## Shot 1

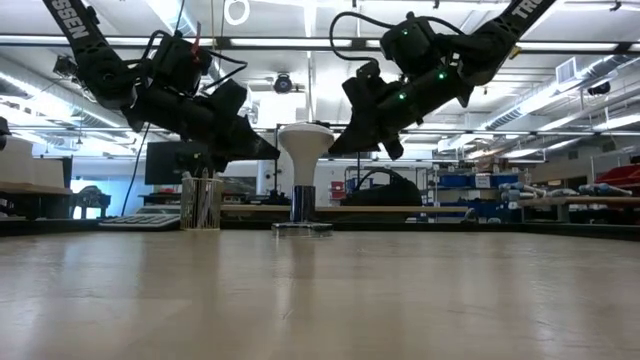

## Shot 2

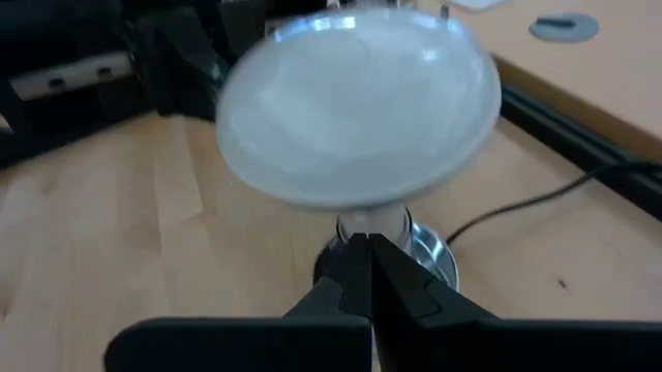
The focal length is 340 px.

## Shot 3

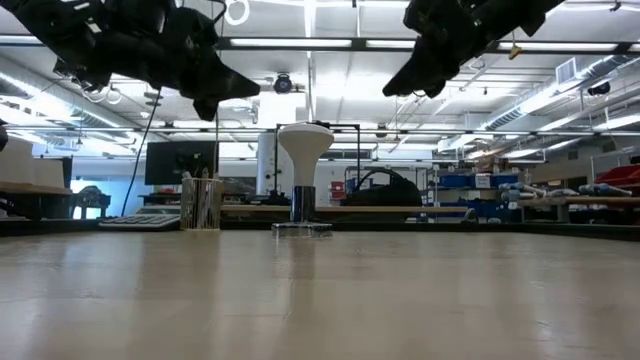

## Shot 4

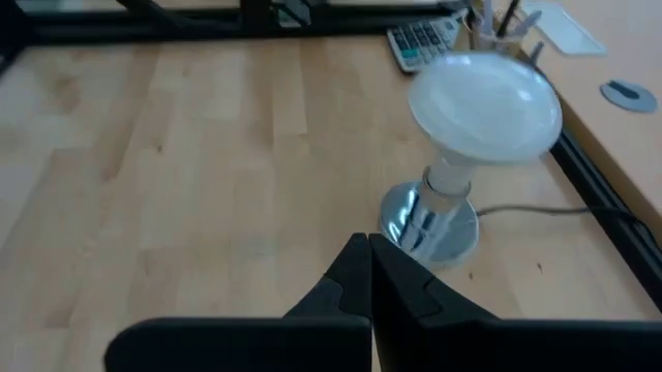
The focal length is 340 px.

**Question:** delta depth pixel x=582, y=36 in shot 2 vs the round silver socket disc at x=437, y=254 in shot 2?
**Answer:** Approx. 0.173m

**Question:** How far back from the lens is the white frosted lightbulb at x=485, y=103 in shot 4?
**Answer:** Approx. 0.201m

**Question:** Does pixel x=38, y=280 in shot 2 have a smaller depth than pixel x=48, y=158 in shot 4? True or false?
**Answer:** True

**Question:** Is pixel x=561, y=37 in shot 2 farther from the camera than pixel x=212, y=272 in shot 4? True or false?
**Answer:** True

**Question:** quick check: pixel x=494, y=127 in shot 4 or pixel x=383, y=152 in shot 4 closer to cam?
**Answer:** Pixel x=494, y=127 in shot 4

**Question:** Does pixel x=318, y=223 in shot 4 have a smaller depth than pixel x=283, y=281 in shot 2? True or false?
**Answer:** False

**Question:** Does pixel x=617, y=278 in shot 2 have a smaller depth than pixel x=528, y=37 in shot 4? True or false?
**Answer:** True

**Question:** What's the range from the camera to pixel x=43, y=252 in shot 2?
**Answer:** Approx. 0.317m

